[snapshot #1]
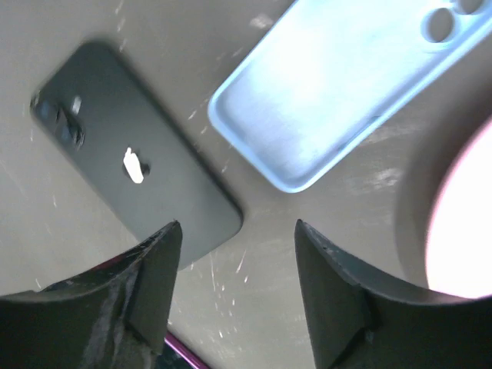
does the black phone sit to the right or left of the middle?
Left

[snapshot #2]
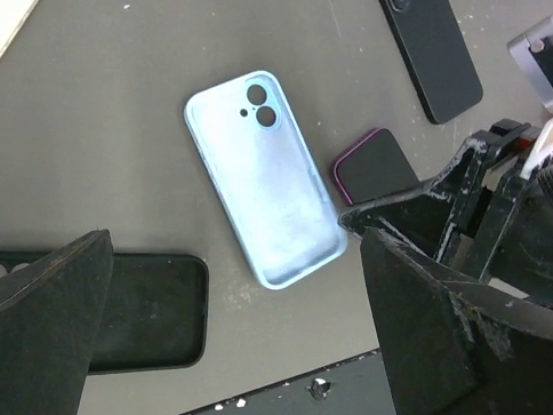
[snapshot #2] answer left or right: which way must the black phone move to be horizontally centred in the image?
Left

